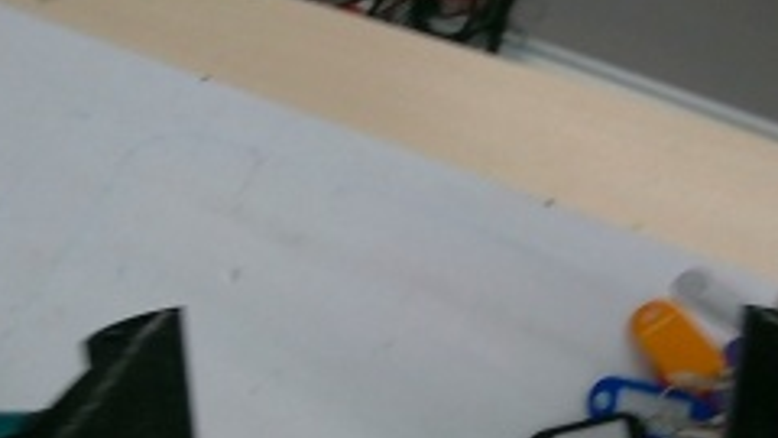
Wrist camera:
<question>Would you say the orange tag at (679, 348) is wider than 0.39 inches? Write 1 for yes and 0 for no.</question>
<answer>1</answer>
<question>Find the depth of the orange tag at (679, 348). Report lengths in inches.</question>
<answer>10.8 inches</answer>
